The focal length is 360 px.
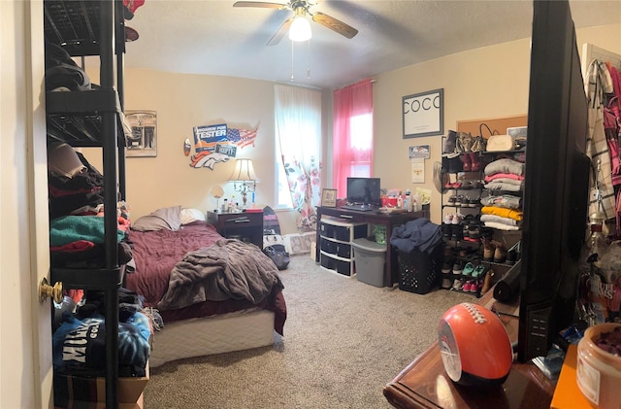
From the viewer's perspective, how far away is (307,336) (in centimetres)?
266

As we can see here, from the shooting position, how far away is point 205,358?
2336 millimetres

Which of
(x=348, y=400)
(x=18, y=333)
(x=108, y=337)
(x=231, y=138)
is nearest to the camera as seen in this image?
(x=18, y=333)

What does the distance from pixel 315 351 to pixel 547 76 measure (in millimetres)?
2230

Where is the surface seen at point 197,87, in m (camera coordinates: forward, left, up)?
(4.59, 1.42, 1.47)

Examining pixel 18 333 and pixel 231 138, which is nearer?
pixel 18 333

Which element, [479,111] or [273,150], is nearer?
[479,111]

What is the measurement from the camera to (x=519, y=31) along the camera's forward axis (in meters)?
3.17

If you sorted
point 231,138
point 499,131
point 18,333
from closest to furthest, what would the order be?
point 18,333 < point 499,131 < point 231,138

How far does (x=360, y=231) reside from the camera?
4254 mm

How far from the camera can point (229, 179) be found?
4.68 meters

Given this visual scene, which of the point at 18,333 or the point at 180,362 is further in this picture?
the point at 180,362

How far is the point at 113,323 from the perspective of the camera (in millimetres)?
907

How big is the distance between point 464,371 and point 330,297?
2.86 meters

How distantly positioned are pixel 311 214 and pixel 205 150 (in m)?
1.75

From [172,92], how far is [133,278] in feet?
9.72

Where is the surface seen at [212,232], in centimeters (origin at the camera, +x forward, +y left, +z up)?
(379, 101, -29)

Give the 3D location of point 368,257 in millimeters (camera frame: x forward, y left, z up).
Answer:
(3855, -611, -564)

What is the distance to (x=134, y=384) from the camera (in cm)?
97

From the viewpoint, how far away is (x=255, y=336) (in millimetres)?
2449

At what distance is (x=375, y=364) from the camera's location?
227 cm

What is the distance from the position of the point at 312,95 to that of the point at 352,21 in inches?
90.1

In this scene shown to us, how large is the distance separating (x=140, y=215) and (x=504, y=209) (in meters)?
3.91
